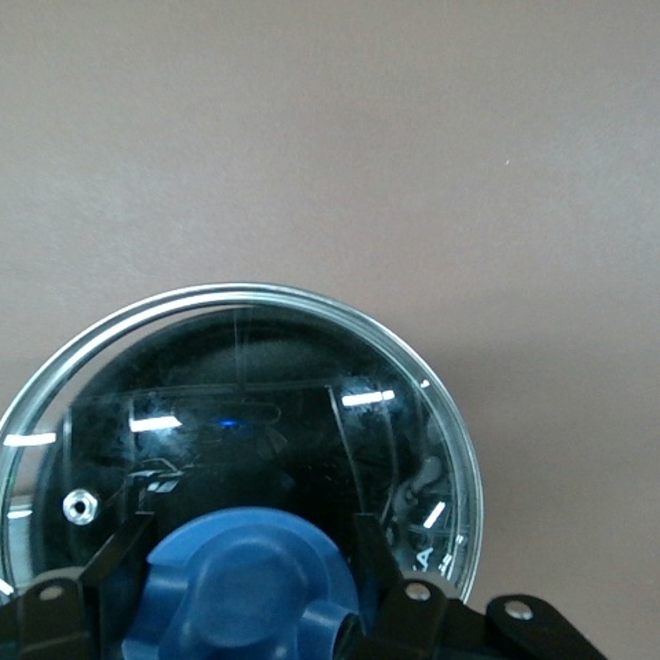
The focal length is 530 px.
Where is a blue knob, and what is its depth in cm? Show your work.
Position in the image: (248, 585)
Edge pixels: (145, 583), (354, 583)
Size in pixels = 354 - 145 = 209 px
Real size ~ 5.2 cm
Depth = focal length * real size / size in pixels = 530 * 5.2 / 209 = 13.2 cm
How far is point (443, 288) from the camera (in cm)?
28.7
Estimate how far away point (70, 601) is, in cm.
10.6
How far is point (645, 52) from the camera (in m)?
0.289
